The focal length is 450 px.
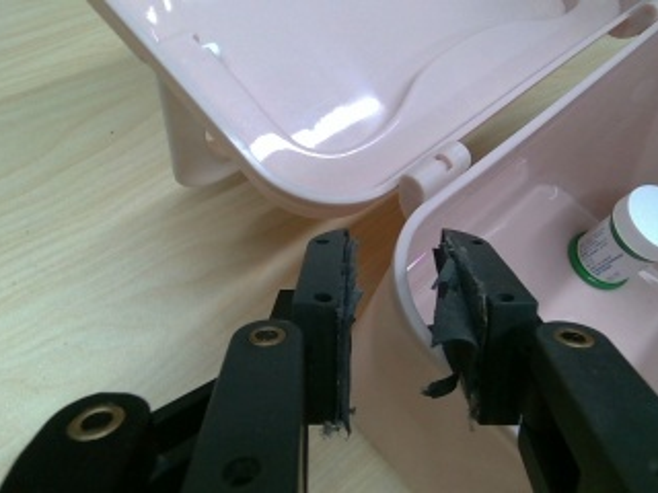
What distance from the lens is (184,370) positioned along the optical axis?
0.207 metres

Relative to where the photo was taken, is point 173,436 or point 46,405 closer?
point 173,436

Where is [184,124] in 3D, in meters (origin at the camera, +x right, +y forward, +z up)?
(-0.061, 0.192, 0.052)

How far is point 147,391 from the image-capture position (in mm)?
201

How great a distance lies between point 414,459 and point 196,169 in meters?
0.160

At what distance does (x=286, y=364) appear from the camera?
0.213 feet

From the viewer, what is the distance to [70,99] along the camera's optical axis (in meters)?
0.270

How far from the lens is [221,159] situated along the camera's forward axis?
22.6 cm

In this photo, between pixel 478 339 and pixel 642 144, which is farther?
pixel 642 144

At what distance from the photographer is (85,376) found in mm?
200

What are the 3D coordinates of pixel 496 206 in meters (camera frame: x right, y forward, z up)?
(0.103, 0.267, 0.025)

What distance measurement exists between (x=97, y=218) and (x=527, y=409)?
227mm

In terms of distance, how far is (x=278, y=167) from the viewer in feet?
0.441

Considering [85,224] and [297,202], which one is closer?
[297,202]

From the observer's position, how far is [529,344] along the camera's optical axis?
0.234 ft

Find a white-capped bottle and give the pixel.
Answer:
(632,239)

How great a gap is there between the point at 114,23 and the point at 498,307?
0.507 ft
